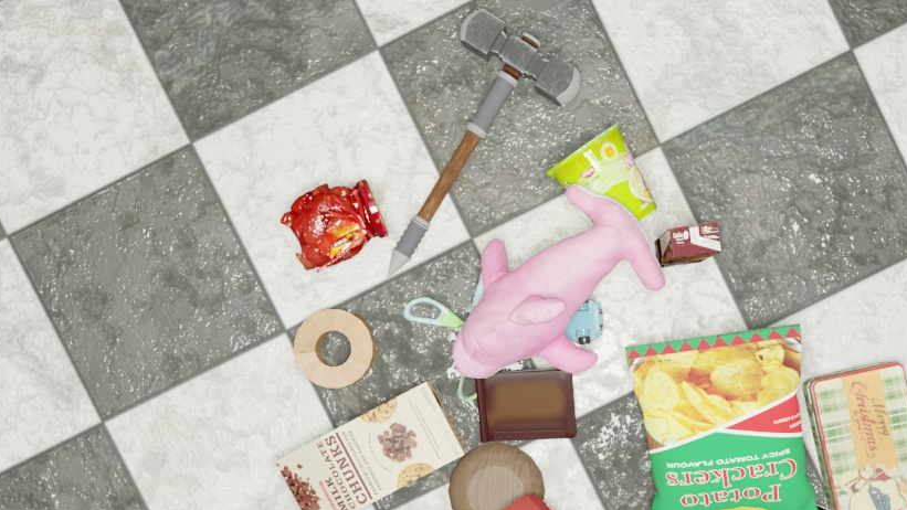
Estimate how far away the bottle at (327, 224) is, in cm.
116.3
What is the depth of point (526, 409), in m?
1.194
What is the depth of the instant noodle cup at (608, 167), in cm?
116.5
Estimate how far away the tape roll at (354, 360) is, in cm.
120.7
